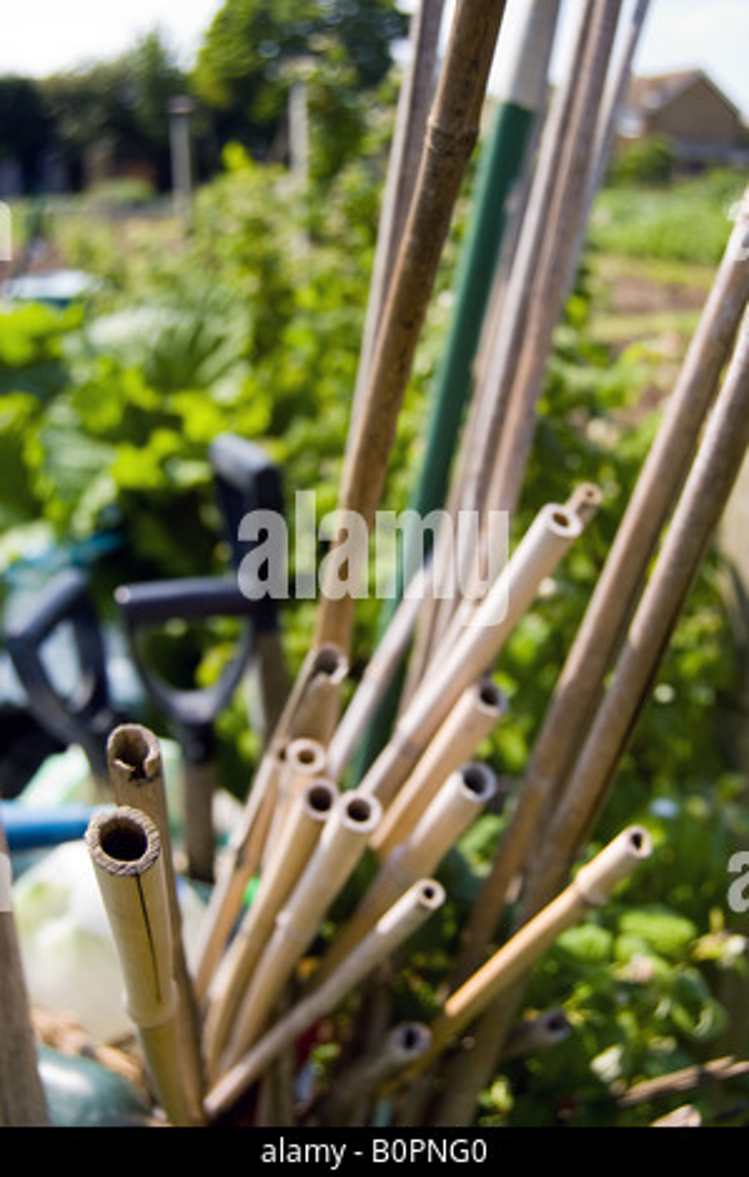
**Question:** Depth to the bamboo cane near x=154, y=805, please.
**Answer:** 21 inches

